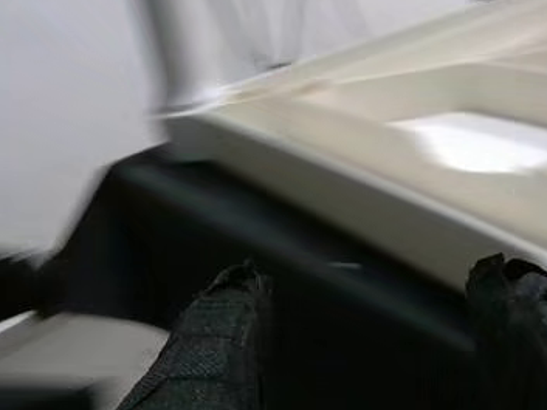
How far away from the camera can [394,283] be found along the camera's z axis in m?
0.266

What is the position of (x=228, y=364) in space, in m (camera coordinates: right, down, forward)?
(-0.005, 0.019, 0.074)

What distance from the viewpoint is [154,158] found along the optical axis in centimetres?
44.9

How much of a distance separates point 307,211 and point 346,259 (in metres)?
0.055

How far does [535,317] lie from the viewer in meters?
0.077

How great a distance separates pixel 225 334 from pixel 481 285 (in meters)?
0.041

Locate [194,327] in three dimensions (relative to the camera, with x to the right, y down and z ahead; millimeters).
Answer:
(-10, 16, 82)

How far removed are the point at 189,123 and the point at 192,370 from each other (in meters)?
0.356

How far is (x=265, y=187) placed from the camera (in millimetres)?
370

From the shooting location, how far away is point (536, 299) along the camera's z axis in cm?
8.0

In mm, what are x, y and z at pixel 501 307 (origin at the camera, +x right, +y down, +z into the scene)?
(32, 14, 85)

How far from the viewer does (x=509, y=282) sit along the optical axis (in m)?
0.087

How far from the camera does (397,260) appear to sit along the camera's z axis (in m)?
0.293

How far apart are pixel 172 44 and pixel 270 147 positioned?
0.379 ft

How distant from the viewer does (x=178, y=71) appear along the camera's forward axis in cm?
42.3

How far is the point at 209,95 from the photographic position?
0.431 meters

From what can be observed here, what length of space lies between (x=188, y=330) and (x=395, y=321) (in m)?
0.172
